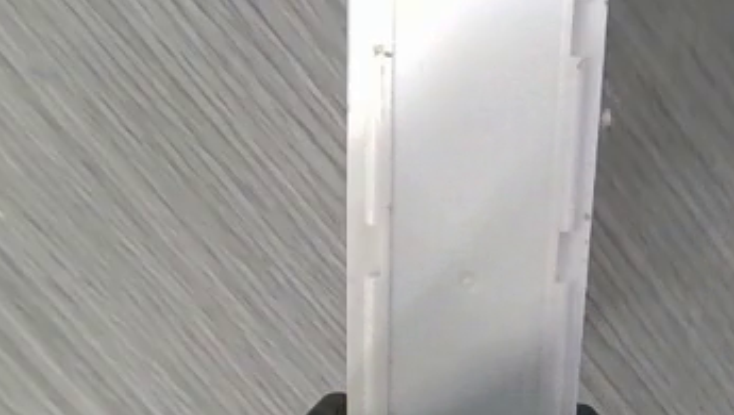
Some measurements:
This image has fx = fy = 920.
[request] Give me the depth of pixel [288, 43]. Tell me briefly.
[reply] Pixel [288, 43] sits 19.7 cm from the camera.
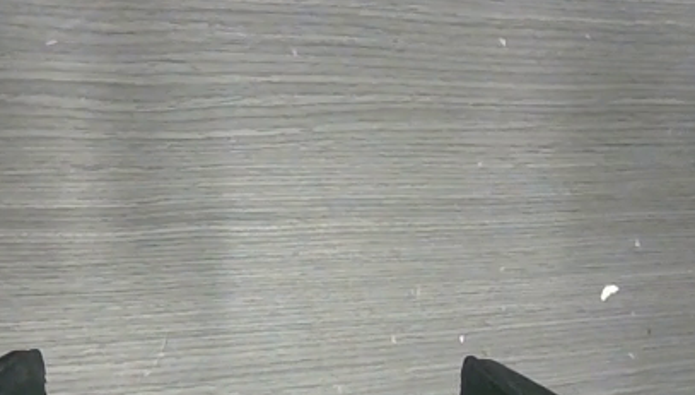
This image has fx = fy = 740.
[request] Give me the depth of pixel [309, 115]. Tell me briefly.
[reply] Pixel [309, 115] sits 30.2 cm from the camera.
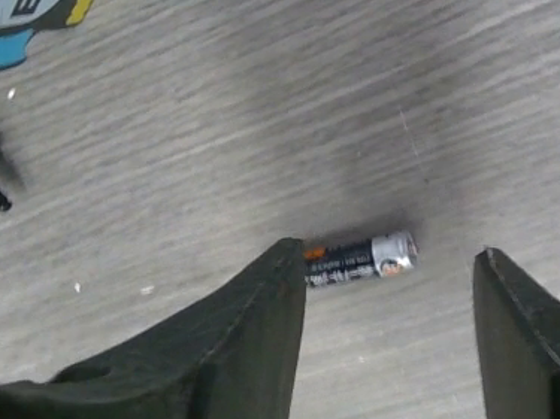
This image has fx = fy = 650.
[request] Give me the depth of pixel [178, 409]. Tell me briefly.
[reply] Pixel [178, 409] sits 6.9 cm from the camera.
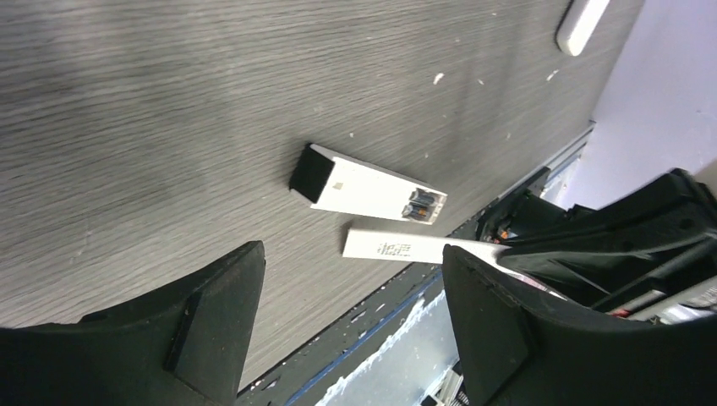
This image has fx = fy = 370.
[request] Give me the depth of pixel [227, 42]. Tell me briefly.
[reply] Pixel [227, 42] sits 14.0 cm from the camera.
